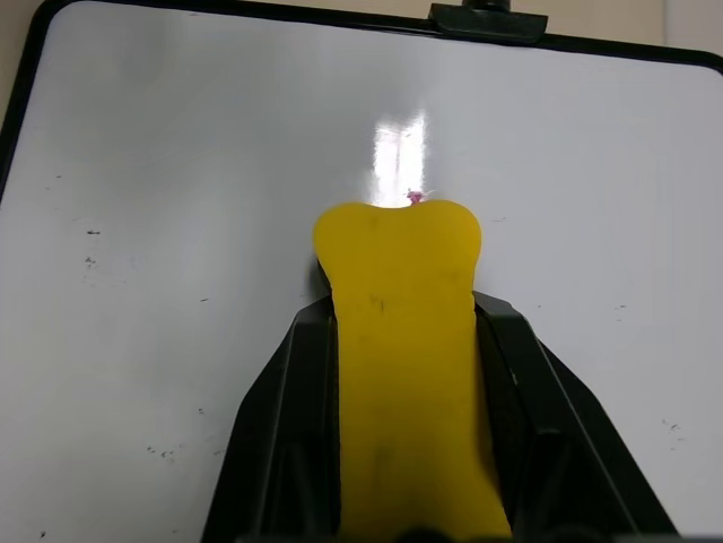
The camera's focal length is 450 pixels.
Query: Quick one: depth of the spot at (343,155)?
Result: That's 113 mm.
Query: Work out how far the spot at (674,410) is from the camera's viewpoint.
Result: 103 mm, roughly.
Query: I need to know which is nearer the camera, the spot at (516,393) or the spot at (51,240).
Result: The nearer one is the spot at (516,393).
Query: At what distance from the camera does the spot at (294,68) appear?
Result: The spot at (294,68) sits about 116 mm away.
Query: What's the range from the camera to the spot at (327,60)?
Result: Depth: 118 mm.
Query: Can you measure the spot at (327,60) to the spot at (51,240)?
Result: roughly 81 mm
